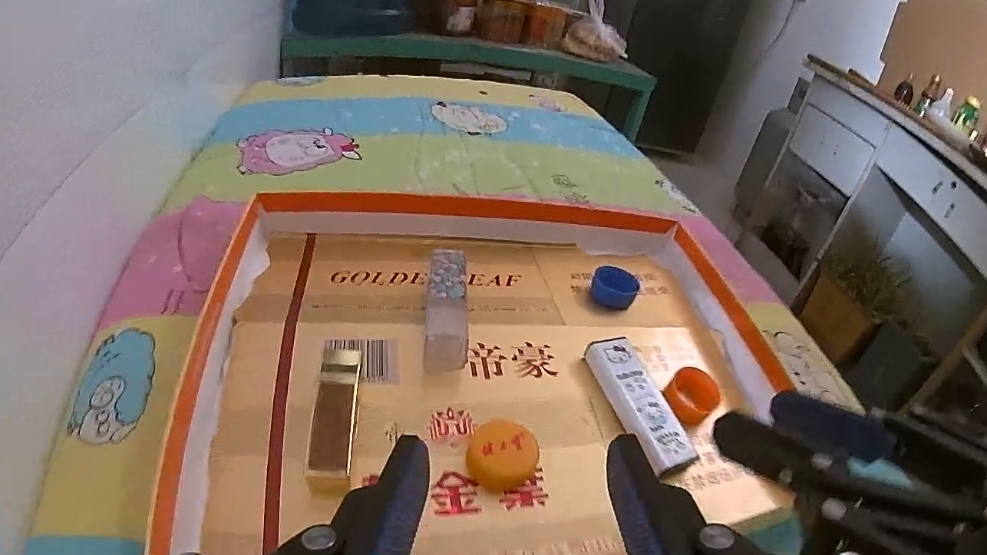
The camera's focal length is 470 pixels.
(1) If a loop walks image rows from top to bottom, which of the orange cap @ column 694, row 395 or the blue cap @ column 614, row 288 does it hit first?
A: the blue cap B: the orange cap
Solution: A
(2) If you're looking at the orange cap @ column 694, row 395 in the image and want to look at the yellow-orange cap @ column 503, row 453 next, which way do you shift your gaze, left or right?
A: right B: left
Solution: B
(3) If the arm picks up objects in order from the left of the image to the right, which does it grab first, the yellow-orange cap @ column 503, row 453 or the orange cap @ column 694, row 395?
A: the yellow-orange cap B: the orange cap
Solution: A
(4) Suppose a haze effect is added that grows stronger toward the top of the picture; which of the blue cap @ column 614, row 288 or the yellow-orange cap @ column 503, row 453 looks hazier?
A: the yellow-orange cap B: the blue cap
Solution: B
